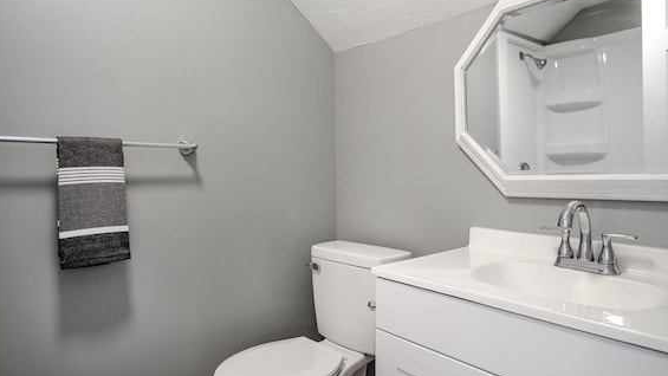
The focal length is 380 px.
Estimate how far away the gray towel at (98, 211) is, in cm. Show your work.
Opposite edges: (87, 137), (95, 266)
Physical size ≈ 39.0 cm
Size in the image = √((95 - 87)² + (266 - 137)²) = 129 px
Depth = focal length × physical size / size in the image = 380 × 39.0 / 129 = 114.9 cm
